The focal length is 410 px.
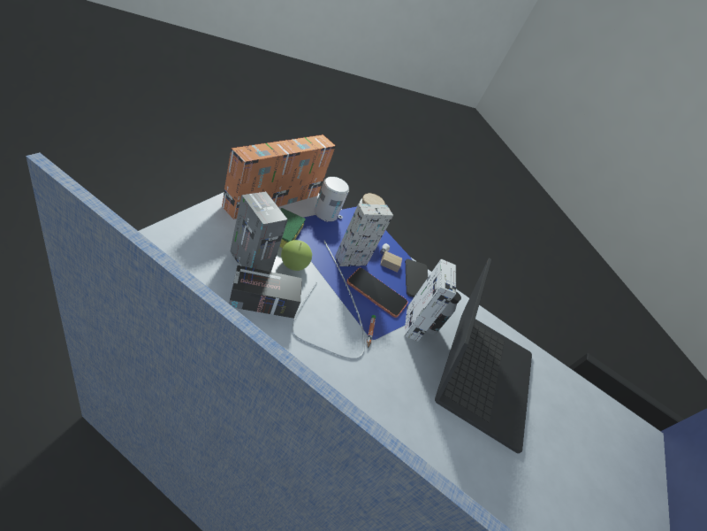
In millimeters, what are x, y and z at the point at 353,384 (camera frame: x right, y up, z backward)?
(1, -246, -851)

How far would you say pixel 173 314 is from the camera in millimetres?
631

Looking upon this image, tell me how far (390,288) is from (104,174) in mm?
1636

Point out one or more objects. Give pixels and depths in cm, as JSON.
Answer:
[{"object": "box", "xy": [257, 232], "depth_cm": 85.7}, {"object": "phone", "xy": [414, 276], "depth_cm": 114.7}]

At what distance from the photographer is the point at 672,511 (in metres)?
0.899

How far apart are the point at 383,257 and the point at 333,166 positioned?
1.738 metres

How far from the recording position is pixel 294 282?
2.977ft

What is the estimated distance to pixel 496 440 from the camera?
2.871 feet

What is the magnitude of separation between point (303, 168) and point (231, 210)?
225 millimetres

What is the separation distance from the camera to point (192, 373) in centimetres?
69.8

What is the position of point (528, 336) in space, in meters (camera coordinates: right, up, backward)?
(0.944, -0.385, -2.223)

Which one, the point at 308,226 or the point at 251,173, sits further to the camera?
the point at 308,226

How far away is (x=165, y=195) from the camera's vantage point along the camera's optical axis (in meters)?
2.010

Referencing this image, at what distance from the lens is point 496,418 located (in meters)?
0.903

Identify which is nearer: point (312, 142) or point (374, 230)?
point (374, 230)

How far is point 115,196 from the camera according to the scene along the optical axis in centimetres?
189.0

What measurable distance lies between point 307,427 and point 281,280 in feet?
1.246

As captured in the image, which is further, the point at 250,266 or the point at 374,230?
the point at 374,230
